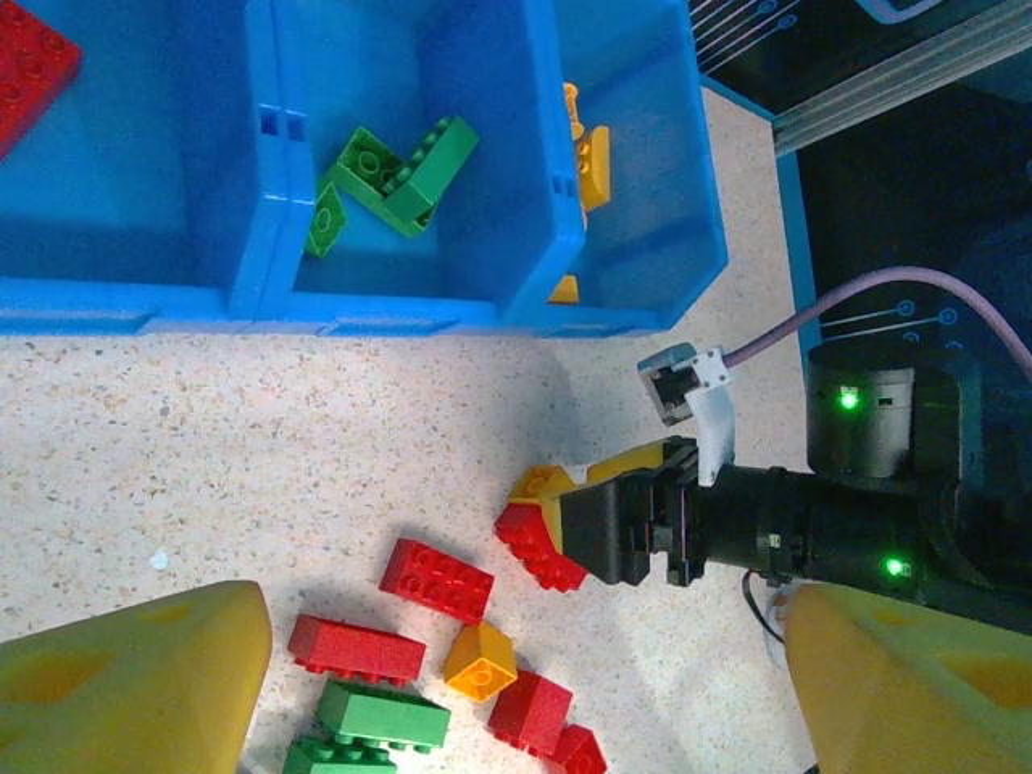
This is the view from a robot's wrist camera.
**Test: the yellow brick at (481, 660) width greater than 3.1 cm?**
yes

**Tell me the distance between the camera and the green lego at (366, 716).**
approx. 31.6 cm

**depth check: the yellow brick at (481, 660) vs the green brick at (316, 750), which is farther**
the yellow brick

